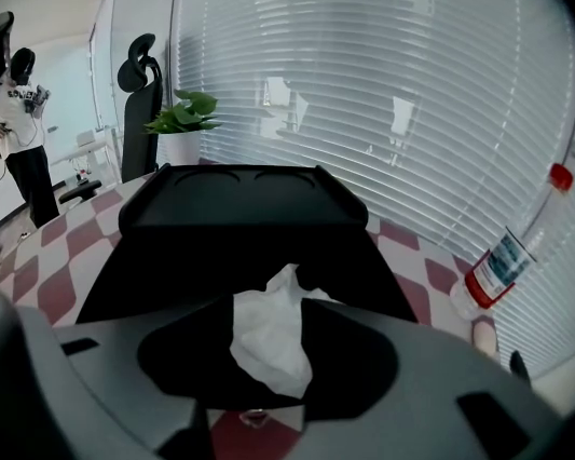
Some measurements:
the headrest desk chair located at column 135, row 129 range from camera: 367 millimetres
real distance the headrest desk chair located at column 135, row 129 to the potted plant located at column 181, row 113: 341 millimetres
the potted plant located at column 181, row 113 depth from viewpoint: 256 millimetres
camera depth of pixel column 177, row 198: 155 millimetres
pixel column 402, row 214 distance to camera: 319 millimetres
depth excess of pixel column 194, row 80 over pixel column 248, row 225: 234 millimetres
